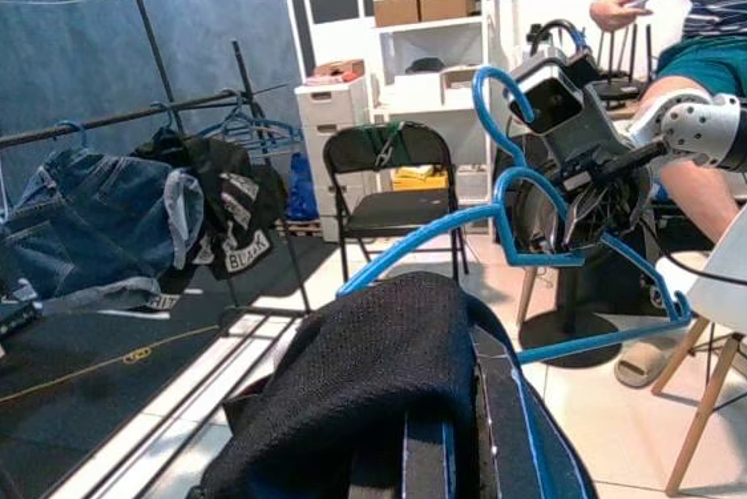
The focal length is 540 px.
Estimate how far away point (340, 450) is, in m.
0.077
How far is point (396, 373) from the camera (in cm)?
7.8
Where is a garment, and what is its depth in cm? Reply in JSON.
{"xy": [96, 226], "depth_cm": 100.8}
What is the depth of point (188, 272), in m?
1.183
